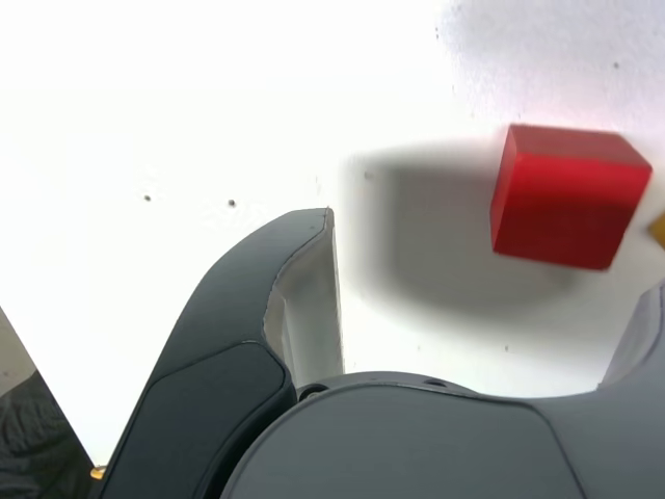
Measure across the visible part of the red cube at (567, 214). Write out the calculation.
Real span ≈ 5.2 cm
Edges: (558, 264), (582, 131)
Span in the image = √((582 - 558)² + (264 - 131)²) = 135 px
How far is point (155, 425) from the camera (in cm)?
6.3
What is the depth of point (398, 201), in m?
0.20
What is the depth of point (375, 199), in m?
0.20
